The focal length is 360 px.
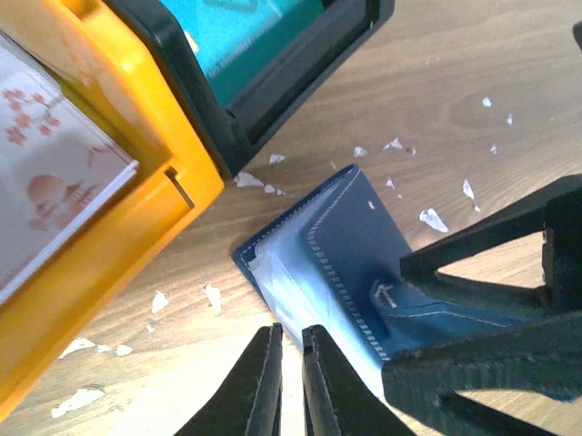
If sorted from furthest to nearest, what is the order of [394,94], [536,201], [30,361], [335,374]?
[394,94], [536,201], [30,361], [335,374]

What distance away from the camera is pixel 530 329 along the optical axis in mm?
84

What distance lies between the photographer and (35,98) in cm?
13.2

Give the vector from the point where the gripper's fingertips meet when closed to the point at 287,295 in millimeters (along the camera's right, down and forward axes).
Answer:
(-2, -4, 51)

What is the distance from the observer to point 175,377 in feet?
0.533

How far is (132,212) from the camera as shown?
11.8 centimetres

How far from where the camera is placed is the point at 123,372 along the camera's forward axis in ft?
0.509

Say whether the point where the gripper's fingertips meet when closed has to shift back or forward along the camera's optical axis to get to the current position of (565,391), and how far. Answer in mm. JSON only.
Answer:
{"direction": "back", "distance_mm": 18}

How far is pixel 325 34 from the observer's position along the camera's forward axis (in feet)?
0.483

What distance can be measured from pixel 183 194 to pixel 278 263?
0.149ft

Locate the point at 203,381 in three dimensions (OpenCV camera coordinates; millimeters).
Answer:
(-41, 75, 166)

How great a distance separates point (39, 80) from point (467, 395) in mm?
276

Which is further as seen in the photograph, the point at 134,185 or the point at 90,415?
the point at 90,415

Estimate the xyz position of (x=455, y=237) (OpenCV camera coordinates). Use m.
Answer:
(0.071, 0.007, 0.153)

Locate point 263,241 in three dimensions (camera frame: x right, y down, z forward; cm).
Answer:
(-1.1, 0.8, 15.4)

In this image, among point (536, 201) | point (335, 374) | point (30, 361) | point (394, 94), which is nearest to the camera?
point (335, 374)

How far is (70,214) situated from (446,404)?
148 millimetres

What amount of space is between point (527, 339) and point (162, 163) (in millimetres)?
120

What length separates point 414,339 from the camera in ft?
0.421

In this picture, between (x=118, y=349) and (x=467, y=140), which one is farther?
(x=467, y=140)

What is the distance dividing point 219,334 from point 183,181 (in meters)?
0.083

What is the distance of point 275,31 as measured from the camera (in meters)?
0.169

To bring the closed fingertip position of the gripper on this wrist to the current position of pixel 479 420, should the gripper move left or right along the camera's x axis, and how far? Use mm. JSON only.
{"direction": "right", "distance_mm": 50}

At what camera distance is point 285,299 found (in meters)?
0.149

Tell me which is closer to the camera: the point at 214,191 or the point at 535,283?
the point at 214,191

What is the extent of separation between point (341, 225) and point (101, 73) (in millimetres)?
101

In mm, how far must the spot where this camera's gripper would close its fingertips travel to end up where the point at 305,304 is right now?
49
